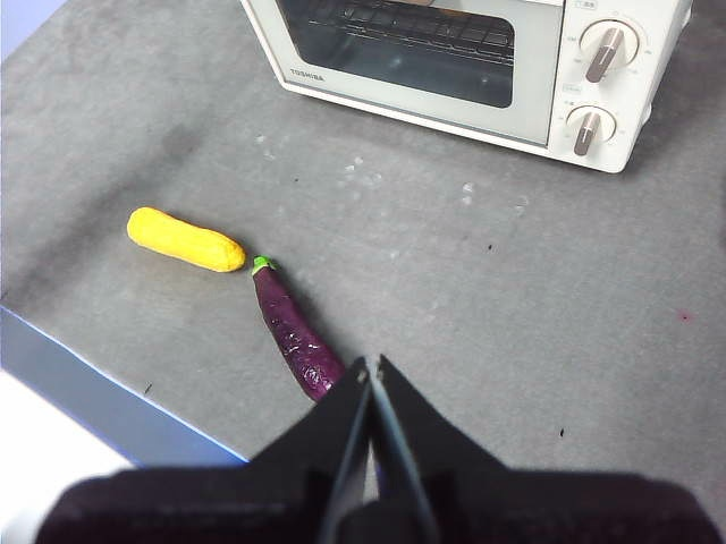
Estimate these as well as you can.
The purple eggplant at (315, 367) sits 0.400 metres from the camera.
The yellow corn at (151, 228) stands 0.036 metres high.
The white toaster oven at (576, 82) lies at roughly 0.375 metres from the camera.
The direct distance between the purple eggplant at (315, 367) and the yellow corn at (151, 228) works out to 0.232 metres.
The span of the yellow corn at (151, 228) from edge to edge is 0.037 metres.
